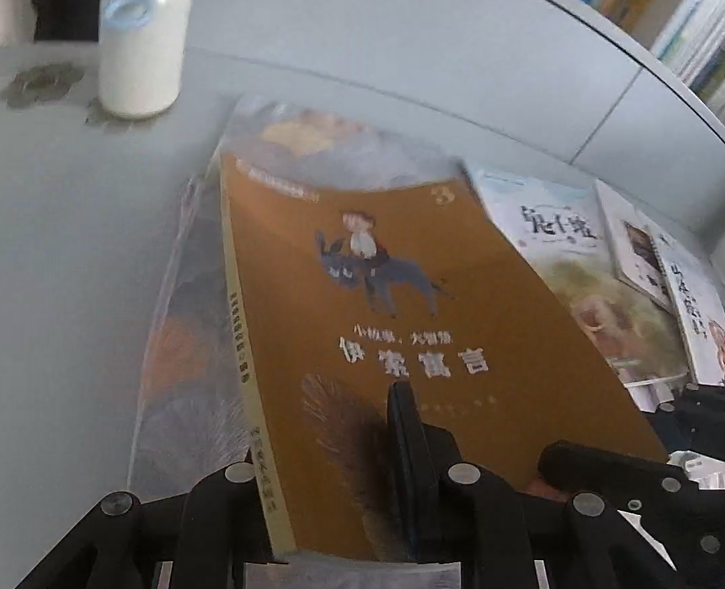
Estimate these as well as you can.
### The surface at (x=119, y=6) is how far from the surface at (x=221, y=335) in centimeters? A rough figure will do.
Around 21 cm.

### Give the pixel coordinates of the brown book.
(x=422, y=311)

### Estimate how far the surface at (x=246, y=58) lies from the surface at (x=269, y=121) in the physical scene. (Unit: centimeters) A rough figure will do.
Around 12 cm.

